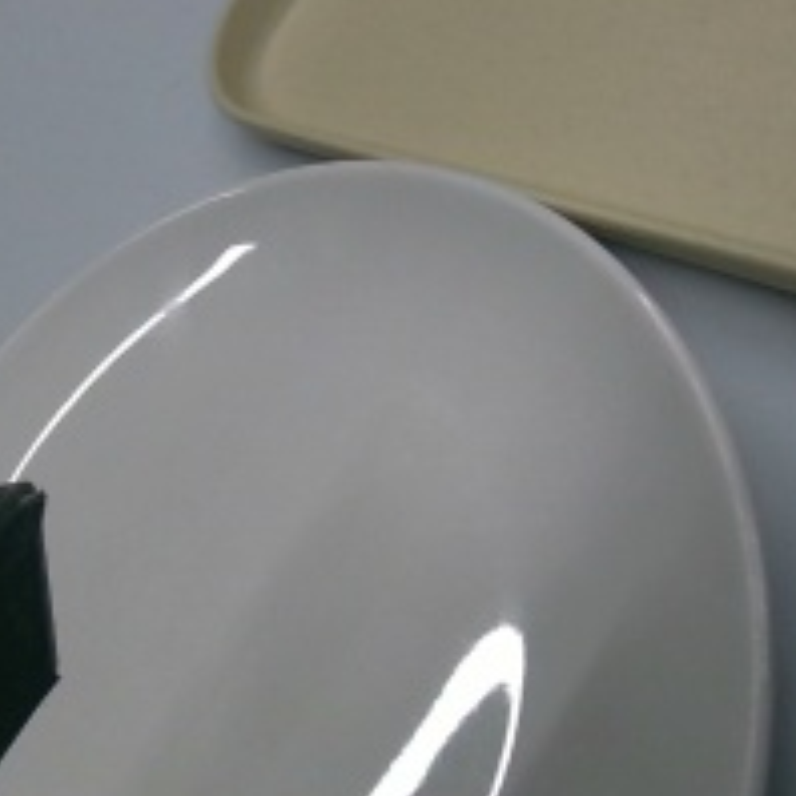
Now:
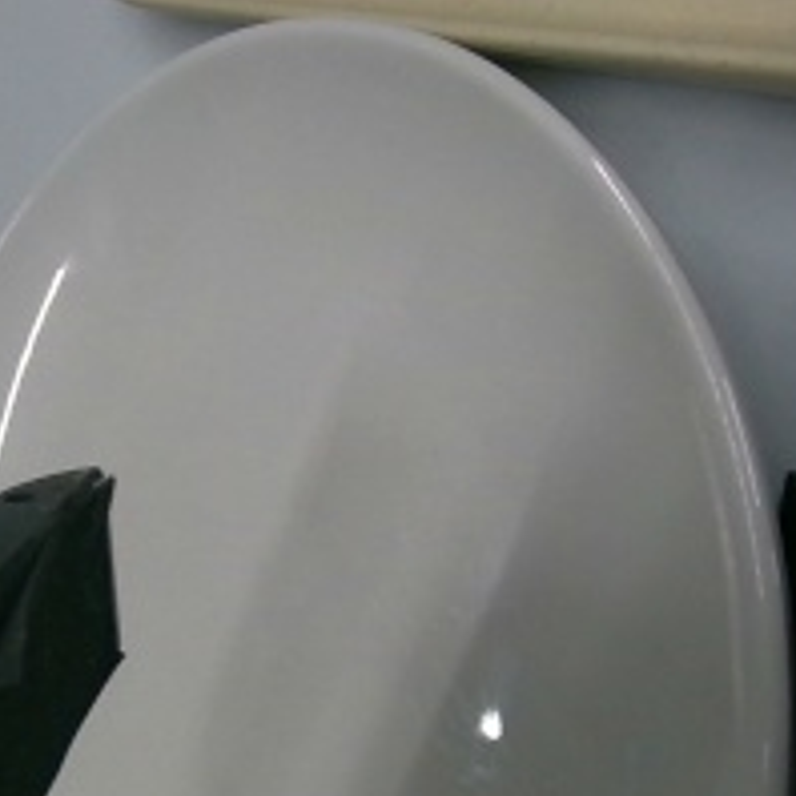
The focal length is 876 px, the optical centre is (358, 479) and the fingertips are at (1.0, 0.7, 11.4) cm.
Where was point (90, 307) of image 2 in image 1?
[123, 372]
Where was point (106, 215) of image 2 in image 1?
[168, 293]
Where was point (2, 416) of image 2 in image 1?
[20, 460]
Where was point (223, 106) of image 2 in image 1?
[313, 213]
